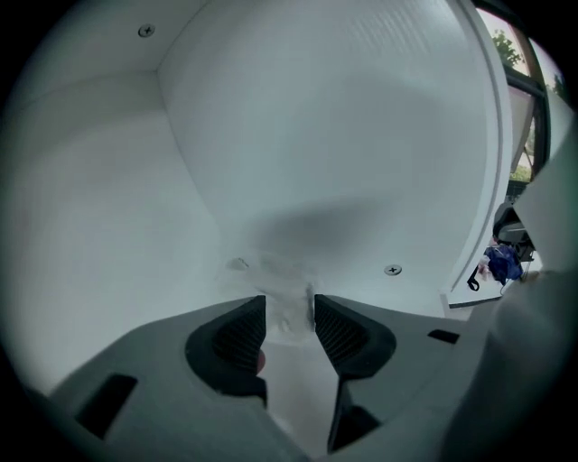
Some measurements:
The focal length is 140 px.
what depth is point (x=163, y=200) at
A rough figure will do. 5in.
